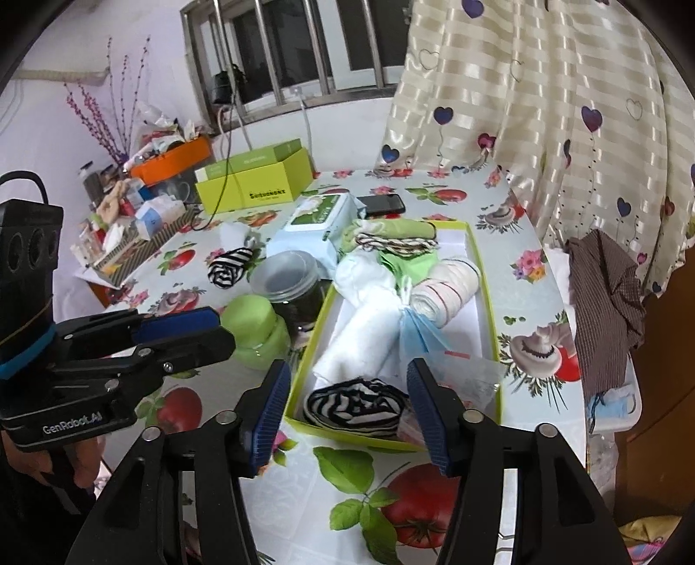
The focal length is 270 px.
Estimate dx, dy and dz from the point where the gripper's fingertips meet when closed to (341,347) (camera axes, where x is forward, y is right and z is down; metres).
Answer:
(0.091, -0.005, 0.007)

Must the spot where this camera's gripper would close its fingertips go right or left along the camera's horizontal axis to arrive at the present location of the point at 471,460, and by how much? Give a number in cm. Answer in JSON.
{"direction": "right", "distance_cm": 3.2}

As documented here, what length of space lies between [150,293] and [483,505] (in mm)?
534

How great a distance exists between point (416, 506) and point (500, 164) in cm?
65.0

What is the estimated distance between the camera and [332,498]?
0.498ft

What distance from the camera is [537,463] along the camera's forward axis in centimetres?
4.9

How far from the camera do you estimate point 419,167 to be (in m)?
0.587

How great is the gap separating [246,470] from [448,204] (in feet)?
1.627

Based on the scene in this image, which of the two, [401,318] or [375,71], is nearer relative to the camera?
[401,318]

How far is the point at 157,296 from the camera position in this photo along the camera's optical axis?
385 mm

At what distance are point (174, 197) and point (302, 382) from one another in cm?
78.3

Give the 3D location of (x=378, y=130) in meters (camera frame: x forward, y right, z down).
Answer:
(0.559, 0.079, -0.401)

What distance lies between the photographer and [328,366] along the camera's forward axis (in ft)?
0.699

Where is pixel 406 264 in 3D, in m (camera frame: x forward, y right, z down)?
(0.306, 0.070, -0.037)

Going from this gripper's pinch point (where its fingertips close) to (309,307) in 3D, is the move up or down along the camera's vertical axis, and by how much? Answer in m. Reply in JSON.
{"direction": "up", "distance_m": 0.024}

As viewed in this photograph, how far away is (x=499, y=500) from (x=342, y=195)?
1.227 feet

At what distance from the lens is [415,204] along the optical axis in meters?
0.463

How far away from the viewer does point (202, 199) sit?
59.5 centimetres

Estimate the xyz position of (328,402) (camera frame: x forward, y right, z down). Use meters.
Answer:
(0.182, -0.013, 0.077)

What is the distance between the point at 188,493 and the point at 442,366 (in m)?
0.239

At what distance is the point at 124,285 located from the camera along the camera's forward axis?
1.491 ft

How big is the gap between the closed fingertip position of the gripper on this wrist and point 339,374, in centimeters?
8.3

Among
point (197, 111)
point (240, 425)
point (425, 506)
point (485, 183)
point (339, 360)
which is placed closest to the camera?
point (240, 425)

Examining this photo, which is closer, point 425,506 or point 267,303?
point 425,506

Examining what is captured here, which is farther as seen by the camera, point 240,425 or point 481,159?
point 481,159

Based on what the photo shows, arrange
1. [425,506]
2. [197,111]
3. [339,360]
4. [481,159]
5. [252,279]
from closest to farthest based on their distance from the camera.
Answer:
[425,506]
[339,360]
[252,279]
[481,159]
[197,111]

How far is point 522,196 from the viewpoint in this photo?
0.526m
